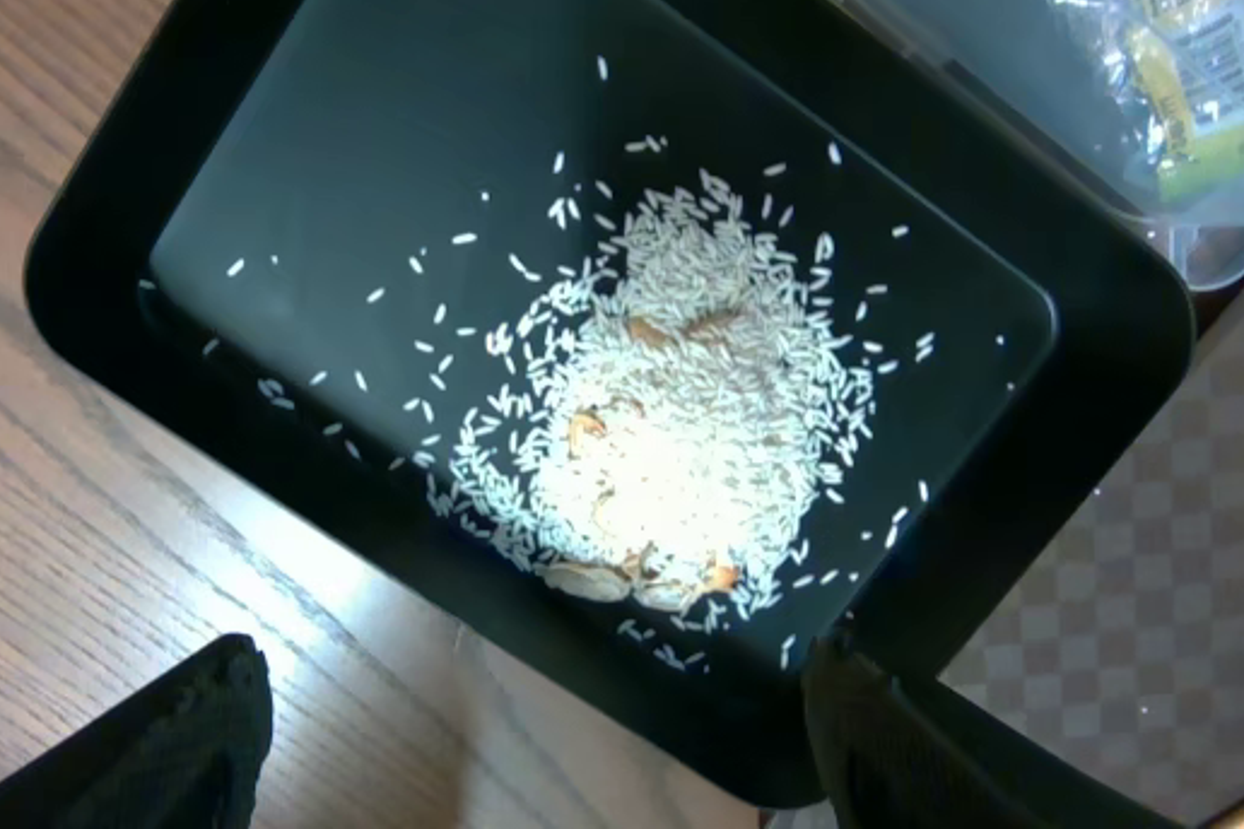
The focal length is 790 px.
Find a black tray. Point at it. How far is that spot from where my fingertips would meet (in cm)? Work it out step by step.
Where the fingertips would meet: pixel (523, 674), depth ≈ 9.5 cm
Black tray: pixel (415, 104), depth ≈ 23.4 cm
Ahead = object depth - fingertip depth = 23.4 - 9.5 = 13.9 cm
Right of the fingertips ≈ -3.4 cm
Down from the fingertips ≈ -12.1 cm
Distance = √(ahead² + right² + down²) = √(13.9² + (-3.4)² + (-12.1)²) = 18.7 cm
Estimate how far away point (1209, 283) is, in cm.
23.6
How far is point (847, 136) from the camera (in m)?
0.233
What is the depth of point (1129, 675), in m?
0.261
